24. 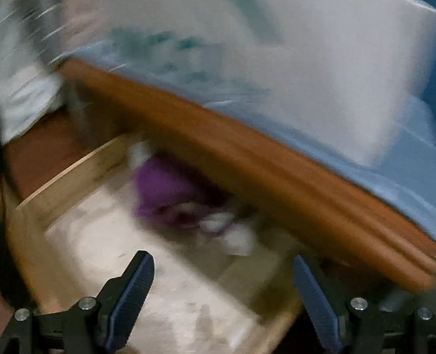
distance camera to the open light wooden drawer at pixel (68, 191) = 0.337 m
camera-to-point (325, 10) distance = 0.098 m
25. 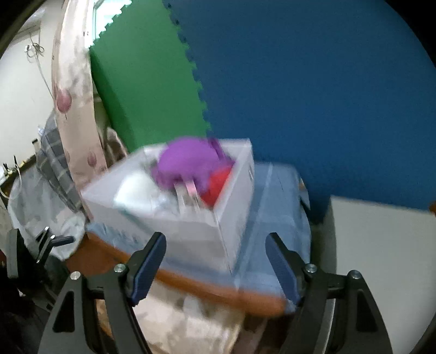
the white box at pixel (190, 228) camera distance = 0.176 m
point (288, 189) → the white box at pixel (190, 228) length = 0.271 m
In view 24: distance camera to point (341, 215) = 0.128 m
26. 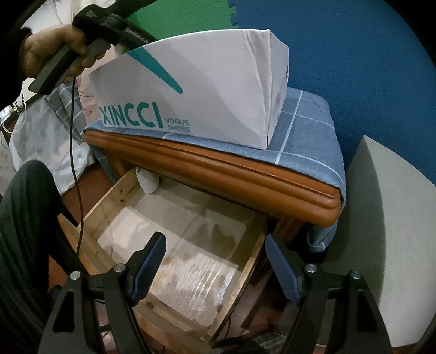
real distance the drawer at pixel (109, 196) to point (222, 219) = 0.281 m
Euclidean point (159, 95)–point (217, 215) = 0.278 m
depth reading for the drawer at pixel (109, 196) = 0.355 m
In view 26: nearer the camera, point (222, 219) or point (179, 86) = Point (179, 86)
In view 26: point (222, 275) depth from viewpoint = 0.281 m
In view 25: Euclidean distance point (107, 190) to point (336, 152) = 0.610 m
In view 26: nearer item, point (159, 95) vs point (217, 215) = Point (159, 95)
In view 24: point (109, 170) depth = 0.395 m
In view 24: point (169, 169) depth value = 0.327 m
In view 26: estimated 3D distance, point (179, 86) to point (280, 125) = 0.133 m
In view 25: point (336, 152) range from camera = 0.387 m
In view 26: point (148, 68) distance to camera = 0.132 m
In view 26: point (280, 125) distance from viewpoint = 0.194 m
